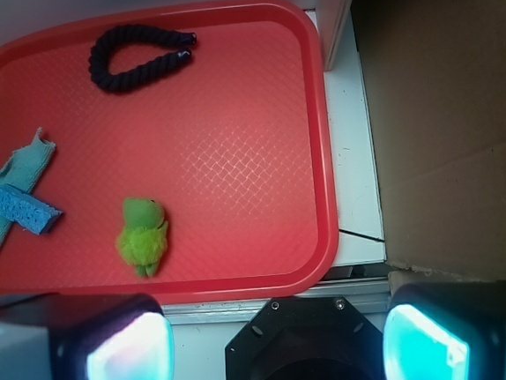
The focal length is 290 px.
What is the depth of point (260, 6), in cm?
29.8
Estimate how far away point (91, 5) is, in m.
0.292
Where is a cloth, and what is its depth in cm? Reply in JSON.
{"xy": [26, 166], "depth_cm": 28.9}
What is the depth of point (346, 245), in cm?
28.5
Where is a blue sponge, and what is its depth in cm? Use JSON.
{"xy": [27, 212], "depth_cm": 27.4}
